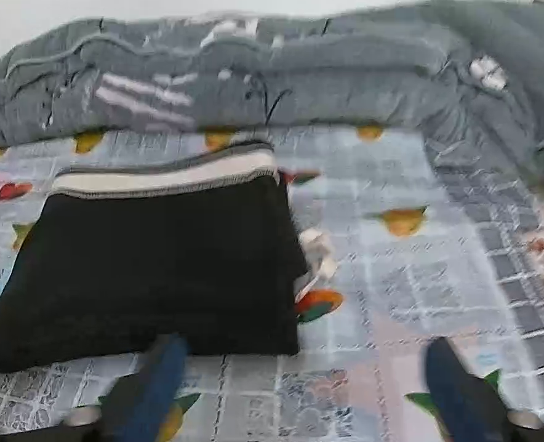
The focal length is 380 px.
the spot at (541, 200) depth	47.7 centimeters
camera depth of the spot at (384, 313)	32.1 centimeters
sensor-to-spot at (391, 274) distance	36.0 centimeters
depth of the spot at (317, 276)	36.5 centimeters
depth at the spot at (464, 75)	53.9 centimeters
the spot at (184, 141) depth value	60.6 centimeters
the spot at (223, 278) depth	32.7 centimeters
point-to-point distance the spot at (464, 75)–the spot at (391, 274)	39.9 centimeters
